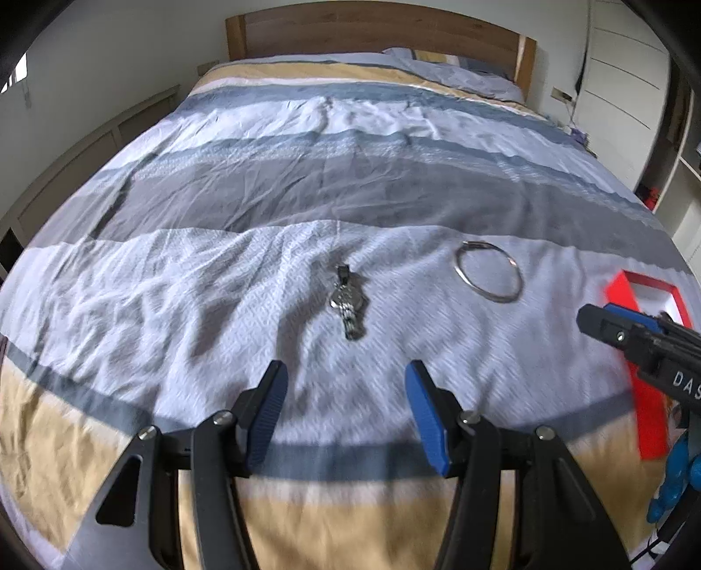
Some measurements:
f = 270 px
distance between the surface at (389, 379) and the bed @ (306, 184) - 0.229 meters
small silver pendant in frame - true
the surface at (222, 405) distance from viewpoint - 0.137 meters
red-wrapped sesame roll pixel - not visible
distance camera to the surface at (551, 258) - 0.227 meters
